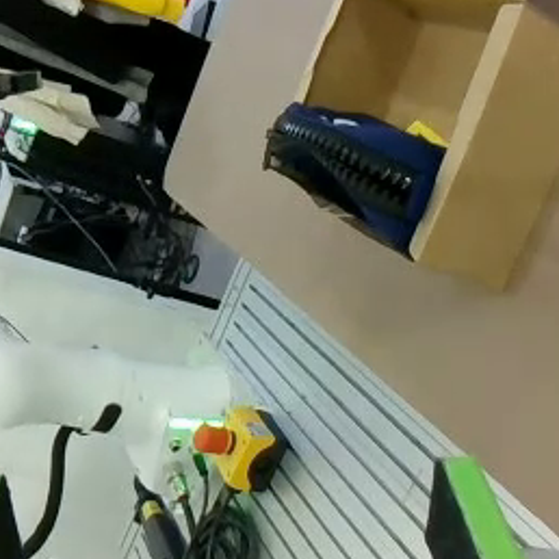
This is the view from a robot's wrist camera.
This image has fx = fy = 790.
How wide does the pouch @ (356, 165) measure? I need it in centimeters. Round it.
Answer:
7 centimeters
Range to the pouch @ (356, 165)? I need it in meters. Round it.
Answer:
0.52 meters
